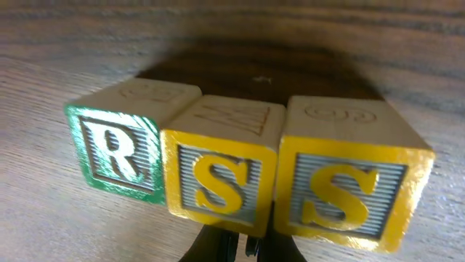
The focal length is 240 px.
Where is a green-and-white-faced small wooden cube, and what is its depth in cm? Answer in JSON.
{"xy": [118, 116], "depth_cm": 6.3}
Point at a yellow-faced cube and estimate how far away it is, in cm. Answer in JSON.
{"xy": [356, 156], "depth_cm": 5.0}
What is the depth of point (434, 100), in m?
0.07
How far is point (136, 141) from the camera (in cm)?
6.5
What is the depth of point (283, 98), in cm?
7.9
